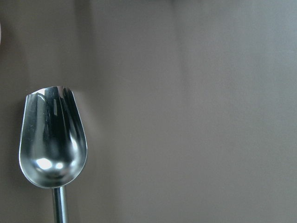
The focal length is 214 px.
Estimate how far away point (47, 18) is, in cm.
32.9
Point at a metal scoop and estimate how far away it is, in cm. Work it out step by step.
Location: (52, 143)
Edge pixels: (19, 151), (86, 156)
Apparent span = sqrt((86 - 19)^2 + (156 - 151)^2) = 67 px
Actual span: about 9.3 cm
Distance from the camera = focal length * actual span / apparent span = 214 * 9.3 / 67 = 29.7 cm
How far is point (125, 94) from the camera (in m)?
0.336
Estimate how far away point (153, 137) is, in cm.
34.0
